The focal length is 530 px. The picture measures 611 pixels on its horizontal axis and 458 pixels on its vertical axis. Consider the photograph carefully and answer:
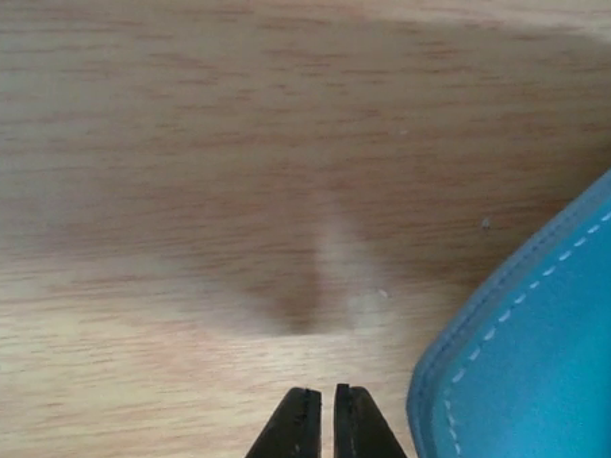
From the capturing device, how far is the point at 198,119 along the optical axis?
84mm

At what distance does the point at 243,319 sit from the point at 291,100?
46mm

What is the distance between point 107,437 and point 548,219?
4.23 inches

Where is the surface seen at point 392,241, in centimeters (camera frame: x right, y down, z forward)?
(1.6, 0.2, 9.7)

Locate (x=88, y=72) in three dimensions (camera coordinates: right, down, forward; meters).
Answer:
(-0.032, -0.023, 0.079)

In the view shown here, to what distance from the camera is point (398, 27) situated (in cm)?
7.7

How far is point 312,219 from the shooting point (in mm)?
94

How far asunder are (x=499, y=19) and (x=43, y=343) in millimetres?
102

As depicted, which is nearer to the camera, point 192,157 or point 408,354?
point 192,157

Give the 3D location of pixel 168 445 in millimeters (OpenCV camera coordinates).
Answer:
(-33, 51, 127)

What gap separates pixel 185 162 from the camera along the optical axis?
8.8 centimetres

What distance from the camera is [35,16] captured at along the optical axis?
75mm

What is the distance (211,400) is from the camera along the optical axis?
0.389 ft

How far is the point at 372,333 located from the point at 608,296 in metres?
0.04

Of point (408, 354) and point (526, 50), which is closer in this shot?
point (526, 50)

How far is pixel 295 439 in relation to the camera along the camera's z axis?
7.3cm

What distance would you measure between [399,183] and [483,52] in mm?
25

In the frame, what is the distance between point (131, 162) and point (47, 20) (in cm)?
2.3

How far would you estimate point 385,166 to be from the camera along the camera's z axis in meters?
0.09

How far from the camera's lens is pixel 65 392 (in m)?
0.12

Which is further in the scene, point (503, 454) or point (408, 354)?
point (408, 354)
